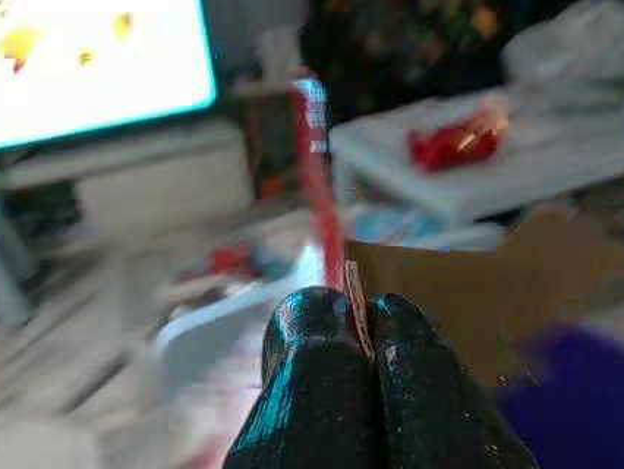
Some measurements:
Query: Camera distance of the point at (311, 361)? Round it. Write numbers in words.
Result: seven centimetres
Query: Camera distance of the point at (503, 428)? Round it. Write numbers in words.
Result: six centimetres
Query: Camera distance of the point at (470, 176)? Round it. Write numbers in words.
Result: one hundred ten centimetres
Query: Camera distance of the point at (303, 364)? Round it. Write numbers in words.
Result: seven centimetres
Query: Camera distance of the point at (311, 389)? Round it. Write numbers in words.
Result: six centimetres
